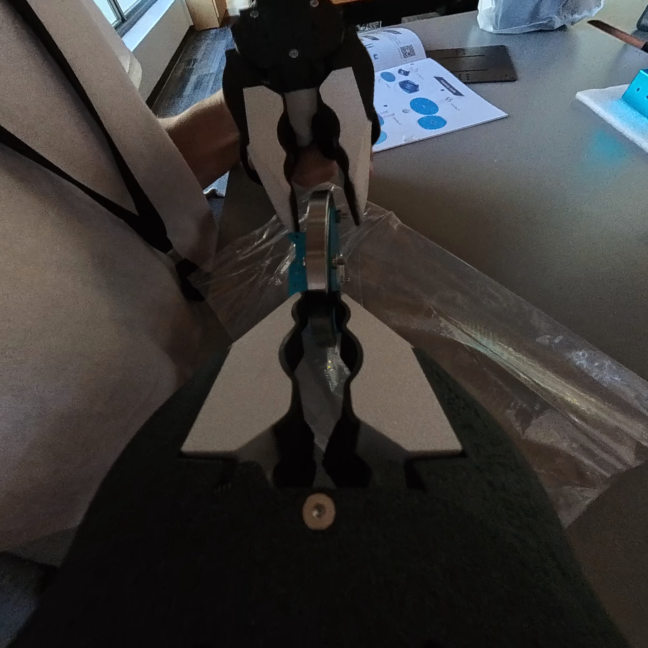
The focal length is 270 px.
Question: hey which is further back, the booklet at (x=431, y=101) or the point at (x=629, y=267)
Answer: The booklet at (x=431, y=101).

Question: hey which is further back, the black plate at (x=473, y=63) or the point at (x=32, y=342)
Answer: The black plate at (x=473, y=63).

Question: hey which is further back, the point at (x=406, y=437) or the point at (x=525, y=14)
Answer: The point at (x=525, y=14).

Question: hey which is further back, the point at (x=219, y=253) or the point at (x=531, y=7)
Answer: The point at (x=531, y=7).

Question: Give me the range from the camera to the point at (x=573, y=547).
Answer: 5.2 in.

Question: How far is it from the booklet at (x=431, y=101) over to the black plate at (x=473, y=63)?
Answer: 5.3 in.

